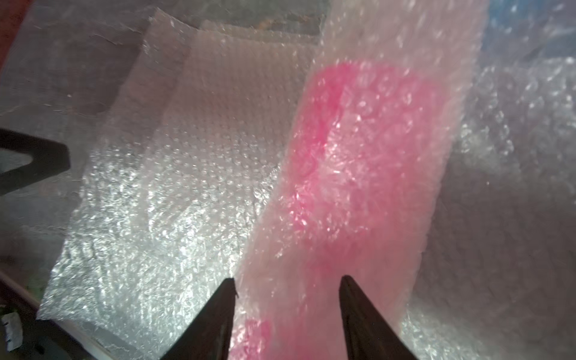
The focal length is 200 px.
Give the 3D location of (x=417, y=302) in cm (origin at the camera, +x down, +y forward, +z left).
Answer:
(8.8, 15.1, -10.0)

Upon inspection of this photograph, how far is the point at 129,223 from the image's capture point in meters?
0.216

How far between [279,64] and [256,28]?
2.20 inches

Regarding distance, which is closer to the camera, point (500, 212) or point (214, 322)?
point (214, 322)

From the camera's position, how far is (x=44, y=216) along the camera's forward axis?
24.6 centimetres

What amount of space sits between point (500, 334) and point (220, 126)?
266mm

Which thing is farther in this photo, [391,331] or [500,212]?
[500,212]

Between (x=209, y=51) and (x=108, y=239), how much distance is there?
0.726 feet

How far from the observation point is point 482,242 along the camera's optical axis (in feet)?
0.485

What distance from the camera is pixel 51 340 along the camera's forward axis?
0.214 metres

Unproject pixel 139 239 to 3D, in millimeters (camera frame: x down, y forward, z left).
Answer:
(61, 211, 151)

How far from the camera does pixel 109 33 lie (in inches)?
10.57

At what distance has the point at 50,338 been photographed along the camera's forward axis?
214 millimetres

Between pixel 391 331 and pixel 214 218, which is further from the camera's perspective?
pixel 214 218

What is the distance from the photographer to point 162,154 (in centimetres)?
21.8

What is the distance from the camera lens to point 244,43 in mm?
217

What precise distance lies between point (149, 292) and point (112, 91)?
22.8 cm
